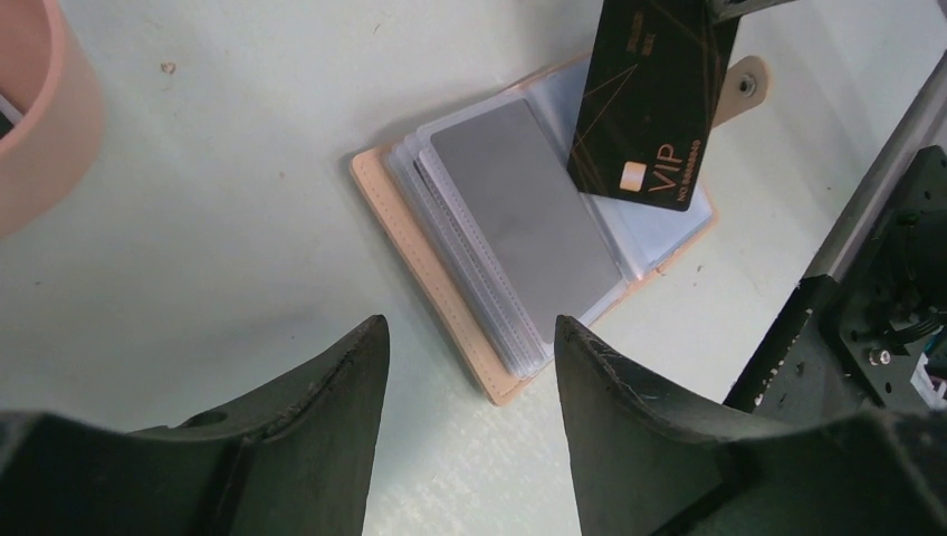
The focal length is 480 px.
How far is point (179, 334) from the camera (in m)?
0.14
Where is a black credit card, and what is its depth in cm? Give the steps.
Position in the image: (662, 49)
Edge pixels: (587, 83), (714, 112)
Size in pixels = √((714 − 587)² + (112 − 83)²) = 130 px
True size ≈ 5.1 cm
Distance from the camera = focal length × true size ÷ size in pixels = 480 × 5.1 ÷ 130 = 18.8 cm
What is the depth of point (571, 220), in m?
0.19
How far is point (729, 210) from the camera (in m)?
0.25
